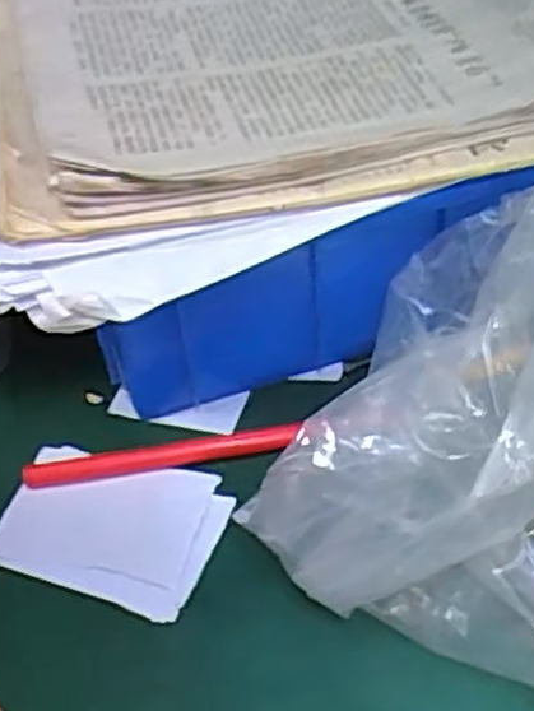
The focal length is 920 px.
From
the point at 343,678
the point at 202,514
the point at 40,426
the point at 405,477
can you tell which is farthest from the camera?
the point at 40,426

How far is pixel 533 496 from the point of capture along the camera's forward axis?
26.4 centimetres

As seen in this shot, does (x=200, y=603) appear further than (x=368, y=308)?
No

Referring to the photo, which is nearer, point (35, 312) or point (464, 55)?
point (35, 312)

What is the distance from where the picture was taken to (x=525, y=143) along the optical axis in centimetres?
34.4

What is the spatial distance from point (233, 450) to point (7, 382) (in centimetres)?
10.7

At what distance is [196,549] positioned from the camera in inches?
13.18

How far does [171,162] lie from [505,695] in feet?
0.709

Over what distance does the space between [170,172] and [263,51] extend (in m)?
0.094

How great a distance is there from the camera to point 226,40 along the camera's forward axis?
0.401 m

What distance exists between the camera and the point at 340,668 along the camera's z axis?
300 millimetres

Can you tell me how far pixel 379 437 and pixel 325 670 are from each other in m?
0.087

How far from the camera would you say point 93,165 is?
1.057 feet

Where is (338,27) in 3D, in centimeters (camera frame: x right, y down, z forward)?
(3.2, -14.1, 41.2)

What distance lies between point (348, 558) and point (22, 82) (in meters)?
0.239

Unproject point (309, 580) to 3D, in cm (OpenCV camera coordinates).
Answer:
(1.4, 7.6, 30.6)

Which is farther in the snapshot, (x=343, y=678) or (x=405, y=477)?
(x=343, y=678)

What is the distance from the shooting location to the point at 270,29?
0.409m

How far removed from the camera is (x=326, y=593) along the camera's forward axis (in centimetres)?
30.4

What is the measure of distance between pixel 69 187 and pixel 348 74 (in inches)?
5.11

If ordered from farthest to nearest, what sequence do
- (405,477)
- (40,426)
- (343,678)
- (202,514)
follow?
1. (40,426)
2. (202,514)
3. (343,678)
4. (405,477)

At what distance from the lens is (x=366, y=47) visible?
39.6 cm

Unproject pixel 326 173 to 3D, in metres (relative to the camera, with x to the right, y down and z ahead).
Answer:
(0.022, -0.064, 0.334)
